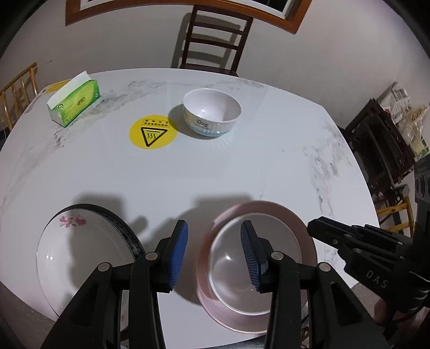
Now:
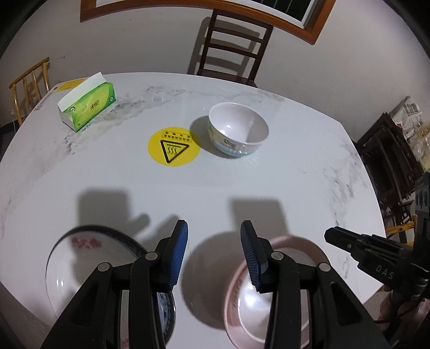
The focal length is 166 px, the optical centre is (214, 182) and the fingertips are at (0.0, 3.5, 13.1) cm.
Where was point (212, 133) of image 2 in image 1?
[187, 116]
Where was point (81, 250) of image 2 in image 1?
[68, 228]
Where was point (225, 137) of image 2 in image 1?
[198, 118]
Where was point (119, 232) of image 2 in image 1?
[102, 208]
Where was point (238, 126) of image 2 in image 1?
[213, 109]
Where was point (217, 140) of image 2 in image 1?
[191, 122]
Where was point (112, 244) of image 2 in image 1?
[96, 219]
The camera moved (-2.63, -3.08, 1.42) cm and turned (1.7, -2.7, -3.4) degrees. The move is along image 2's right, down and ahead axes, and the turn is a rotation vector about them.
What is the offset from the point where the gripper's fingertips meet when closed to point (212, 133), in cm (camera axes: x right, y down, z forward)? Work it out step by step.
In image 1: (187, 116)
Lens distortion: too large to triangulate
Depth ~ 26.9 cm
Right of the camera ~ -0.2 cm
Down from the camera ~ -8.3 cm
Offset = (right, down, depth) - fingertips = (-0.2, -8.3, 26.9) - (0.0, 3.5, 13.1) = (-0.2, -11.8, 13.8) cm
Between the fingers? no
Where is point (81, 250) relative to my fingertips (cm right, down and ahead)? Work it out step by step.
In image 1: (68, 228)
Lens distortion: too large to triangulate
Depth ~ 15.1 cm
Right of the camera ~ -17.4 cm
Down from the camera ~ 8.9 cm
Offset = (right, down, depth) - fingertips = (-17.4, 8.9, 15.1) - (0.0, 3.5, 13.1) = (-17.4, 5.4, 2.0) cm
Between the fingers? no
